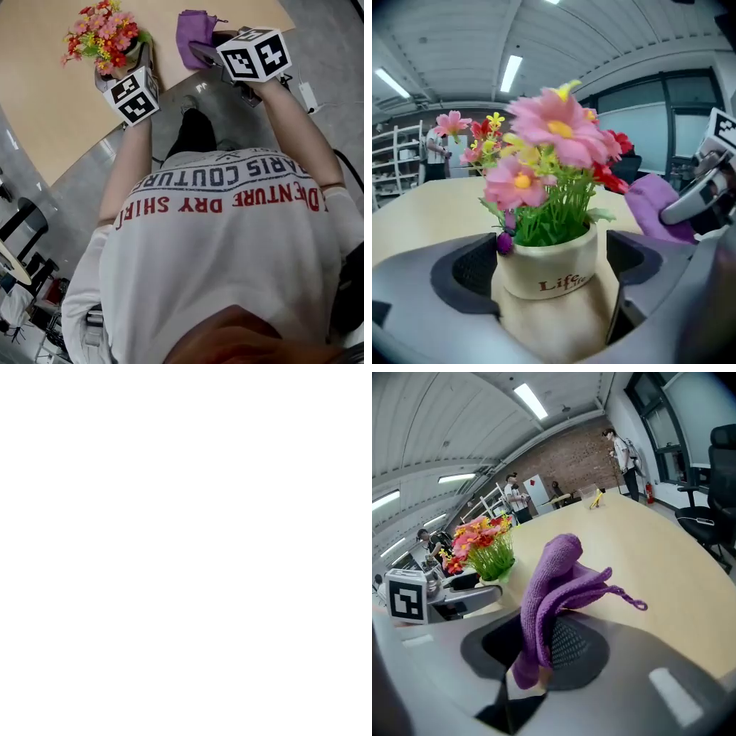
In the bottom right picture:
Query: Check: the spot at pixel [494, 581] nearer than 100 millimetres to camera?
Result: no
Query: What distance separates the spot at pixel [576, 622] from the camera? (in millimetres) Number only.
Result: 83
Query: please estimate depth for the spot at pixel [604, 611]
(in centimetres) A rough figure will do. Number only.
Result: 15
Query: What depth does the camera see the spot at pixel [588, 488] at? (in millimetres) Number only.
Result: 585
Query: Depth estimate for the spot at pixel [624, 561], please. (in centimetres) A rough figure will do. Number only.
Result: 21
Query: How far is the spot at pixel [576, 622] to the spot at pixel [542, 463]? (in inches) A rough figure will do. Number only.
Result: 166
